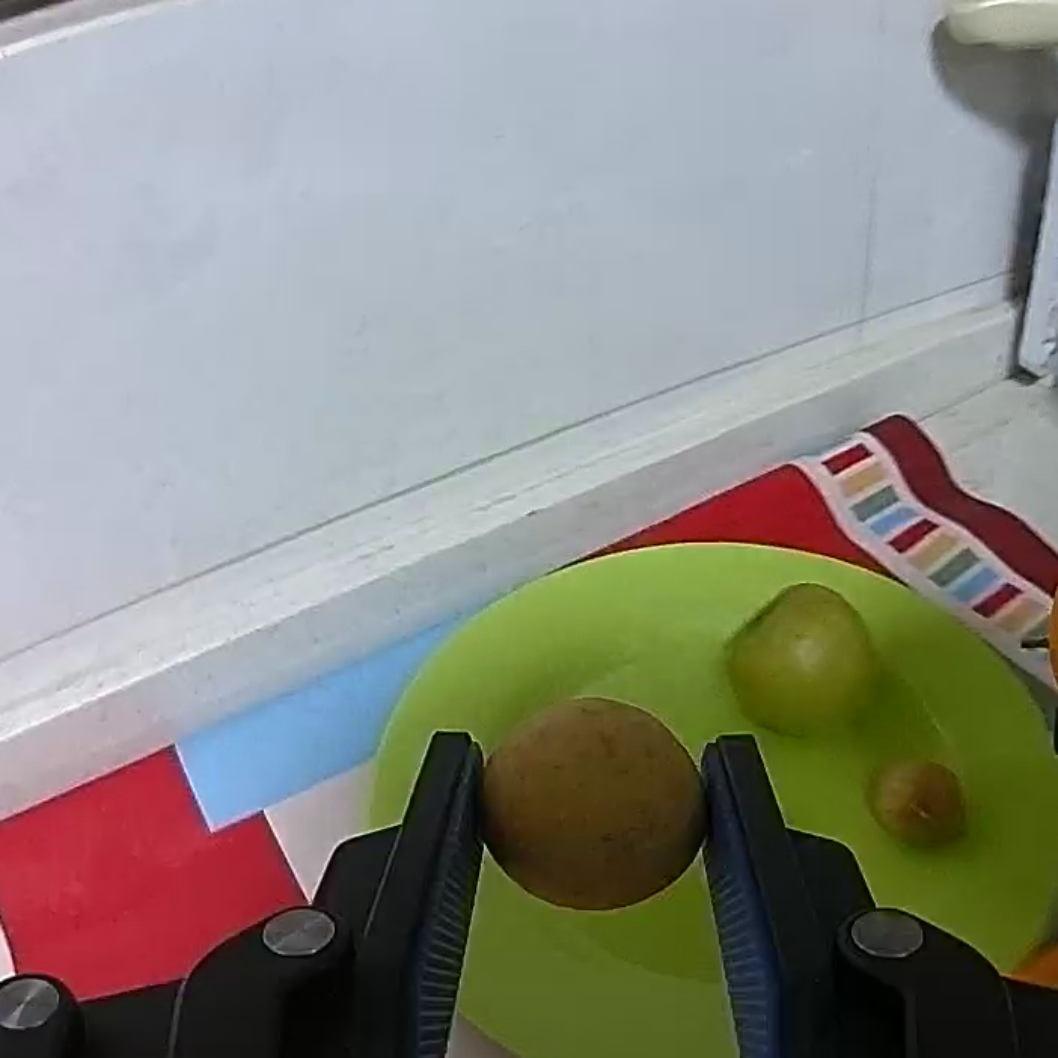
<question>Passing an item from the spot of the brown round fruit seen at [597, 808] to the spot of the green apple seen at [805, 656], which image direction does it move: right or left?</question>
<answer>right</answer>
<question>From the camera's viewpoint, should the brown round fruit seen at [597, 808] be moved left or right to close the sideways gap to the small brown fruit seen at [918, 799]?</question>
<answer>right</answer>
<question>If you faced the camera, which of your ears, right or left, would be farther from the green apple seen at [805, 656]?</question>
<answer>right</answer>
<question>If a sonar at the camera pinged, whose echo would come back first, the brown round fruit seen at [597, 808] or the green apple seen at [805, 656]?</question>
<answer>the brown round fruit</answer>
